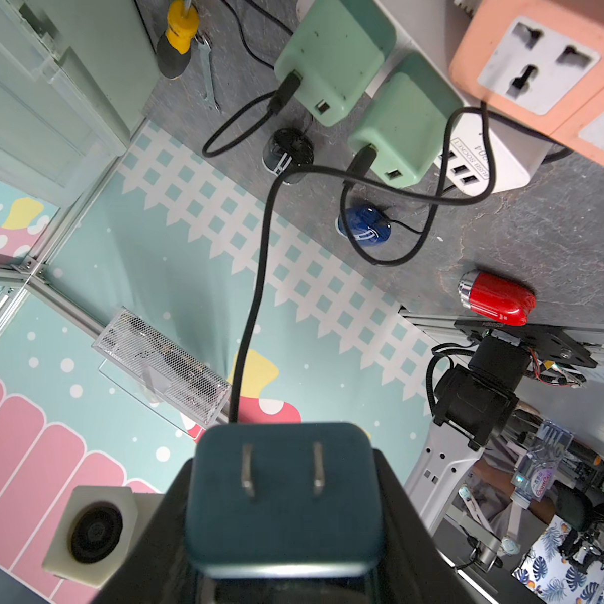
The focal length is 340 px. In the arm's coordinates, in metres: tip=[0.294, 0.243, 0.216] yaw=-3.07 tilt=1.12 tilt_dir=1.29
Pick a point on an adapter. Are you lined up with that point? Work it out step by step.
Adapter: at (283, 498)
Where the gripper would land if lowered vertically: above the picture
Gap right in the picture: about -0.004 m
Gap up in the picture: about 0.023 m, after correcting for the viewing angle (in raw pixels, the point is below the landing spot)
Picture right, in the arm's axes = (cos(yaw), sin(yaw)) = (cos(-3.07), sin(-3.07)) = (-0.997, -0.072)
Picture up, in the arm's axes = (-sin(yaw), cos(yaw)) = (0.072, -0.997)
Move = gap right * picture right + gap up * picture up = -0.004 * (-0.997, -0.072) + 0.023 * (0.072, -0.997) = (0.006, -0.023) m
New position = tip + move = (0.294, 0.243) + (0.006, -0.023) = (0.300, 0.220) m
Distance to move = sqrt(0.006^2 + (-0.023)^2) = 0.024 m
Lined up (within 0.02 m)? 0.024 >= 0.02, so no
